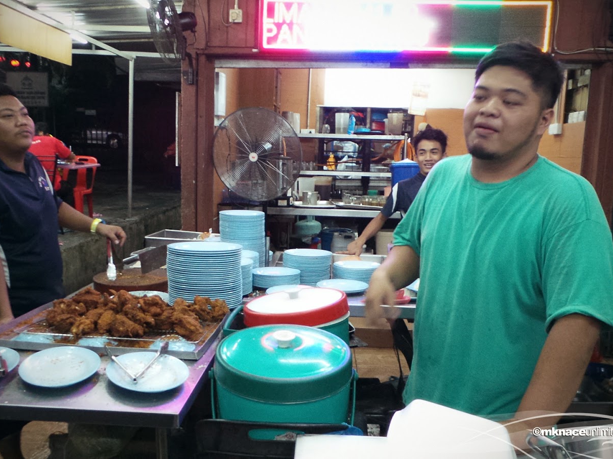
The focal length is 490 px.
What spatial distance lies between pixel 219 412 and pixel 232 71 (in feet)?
17.0

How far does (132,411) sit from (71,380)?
27cm

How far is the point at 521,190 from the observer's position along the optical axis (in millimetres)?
1416

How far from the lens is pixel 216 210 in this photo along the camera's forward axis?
5440 millimetres

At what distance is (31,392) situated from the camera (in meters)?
1.60

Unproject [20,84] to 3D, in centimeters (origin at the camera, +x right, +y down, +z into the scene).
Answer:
(-523, -265, 871)

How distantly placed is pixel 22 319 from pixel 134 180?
1763 cm

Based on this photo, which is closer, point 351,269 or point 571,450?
point 571,450

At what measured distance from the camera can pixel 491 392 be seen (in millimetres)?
1446

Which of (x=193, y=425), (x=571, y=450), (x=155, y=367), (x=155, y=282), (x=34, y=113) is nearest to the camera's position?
(x=571, y=450)

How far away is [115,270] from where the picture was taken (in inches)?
115

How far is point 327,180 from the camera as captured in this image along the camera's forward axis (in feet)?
23.0

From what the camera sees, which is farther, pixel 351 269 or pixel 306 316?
pixel 351 269

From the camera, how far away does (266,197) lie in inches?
172

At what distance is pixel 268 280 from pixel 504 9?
3.33 m

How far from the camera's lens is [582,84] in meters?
5.29

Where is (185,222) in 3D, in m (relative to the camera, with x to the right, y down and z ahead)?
(-1.28, -0.08, 5.08)

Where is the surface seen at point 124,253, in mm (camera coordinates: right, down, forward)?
(-3069, 400, 8092)

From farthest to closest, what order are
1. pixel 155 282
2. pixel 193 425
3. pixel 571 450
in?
pixel 155 282, pixel 193 425, pixel 571 450

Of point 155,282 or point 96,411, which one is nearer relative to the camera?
point 96,411

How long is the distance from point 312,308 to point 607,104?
167 inches

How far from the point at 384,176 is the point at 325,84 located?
7.71ft

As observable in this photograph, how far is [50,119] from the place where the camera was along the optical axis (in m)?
19.3
